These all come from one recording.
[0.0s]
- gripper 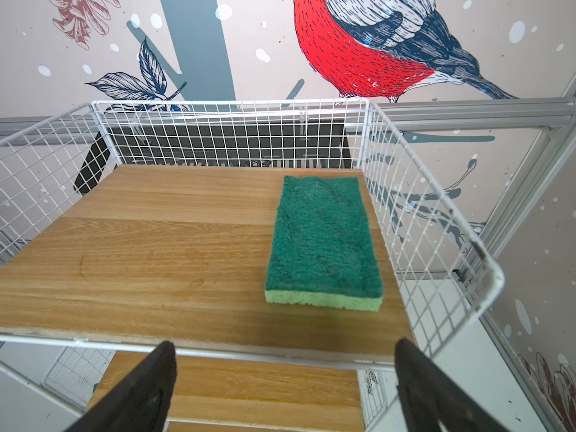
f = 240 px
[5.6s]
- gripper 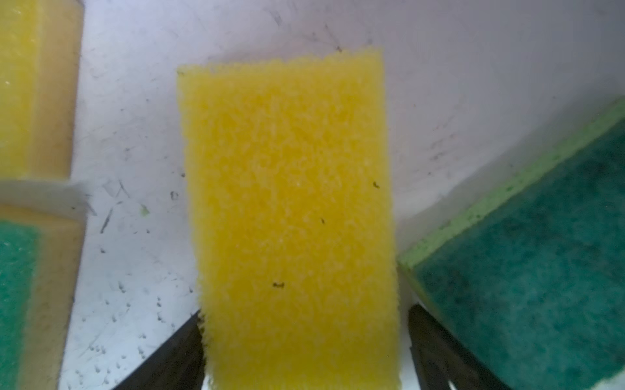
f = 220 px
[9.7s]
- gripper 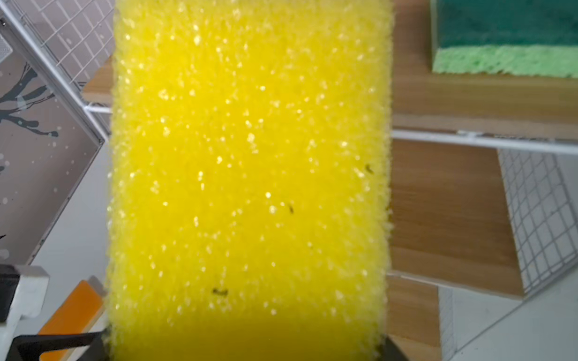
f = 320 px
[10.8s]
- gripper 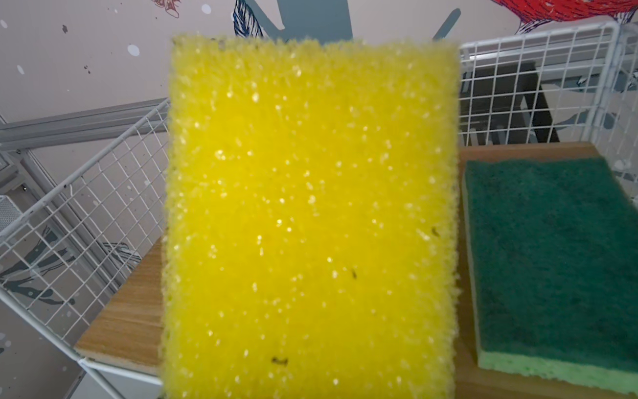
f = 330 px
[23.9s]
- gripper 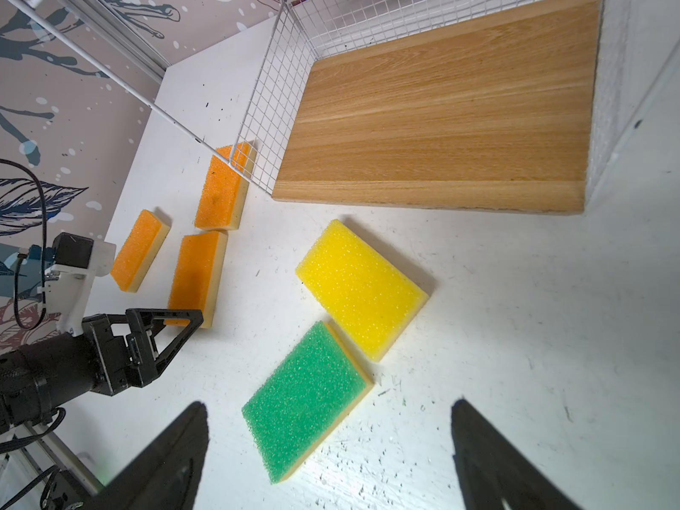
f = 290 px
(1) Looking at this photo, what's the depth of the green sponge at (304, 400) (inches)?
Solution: 9.9
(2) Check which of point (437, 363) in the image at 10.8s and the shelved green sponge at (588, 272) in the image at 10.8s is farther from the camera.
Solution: shelved green sponge at (588, 272) in the image at 10.8s
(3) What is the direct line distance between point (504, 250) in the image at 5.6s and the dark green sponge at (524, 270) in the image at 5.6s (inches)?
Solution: 0.4
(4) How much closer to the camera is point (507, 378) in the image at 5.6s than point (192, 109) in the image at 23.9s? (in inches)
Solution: 18.0
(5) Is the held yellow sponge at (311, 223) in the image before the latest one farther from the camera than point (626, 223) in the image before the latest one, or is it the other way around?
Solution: point (626, 223) in the image before the latest one
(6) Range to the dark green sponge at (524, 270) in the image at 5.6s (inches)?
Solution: 2.9
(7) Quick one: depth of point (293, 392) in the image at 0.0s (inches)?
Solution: 10.2
